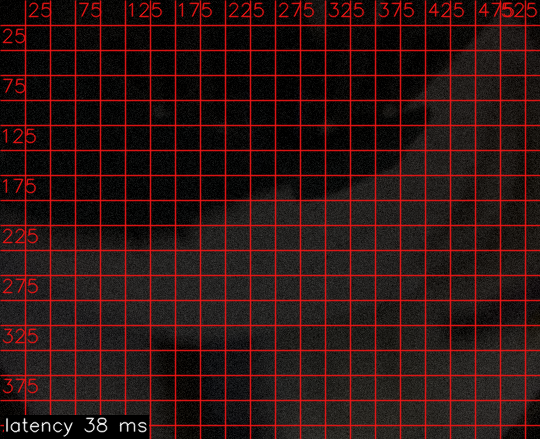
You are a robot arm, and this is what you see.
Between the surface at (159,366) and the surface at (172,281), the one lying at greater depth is the surface at (159,366).
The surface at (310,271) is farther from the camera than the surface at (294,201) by 9 inches.
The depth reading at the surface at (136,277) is 17 inches.
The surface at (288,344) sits 82 inches from the camera.
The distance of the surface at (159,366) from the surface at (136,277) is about 88 inches.
